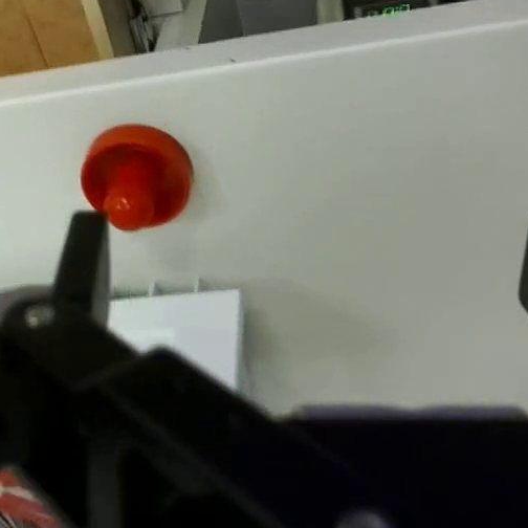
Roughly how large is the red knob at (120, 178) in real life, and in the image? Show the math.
Physical size ≈ 7.5 cm
Endpoints: (81, 178), (191, 178)
Apparent size = 191 − 81 = 110 px
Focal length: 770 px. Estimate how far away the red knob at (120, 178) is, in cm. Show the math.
Depth = focal length × physical size / apparent size = 770 × 7.5 / 110 = 52.5 cm
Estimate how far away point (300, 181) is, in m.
0.525
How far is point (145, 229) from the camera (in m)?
0.565
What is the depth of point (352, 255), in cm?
56.1
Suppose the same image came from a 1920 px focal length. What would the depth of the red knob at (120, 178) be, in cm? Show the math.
Depth = focal length × physical size / apparent size = 1920 × 7.5 / 110 = 130.9 cm
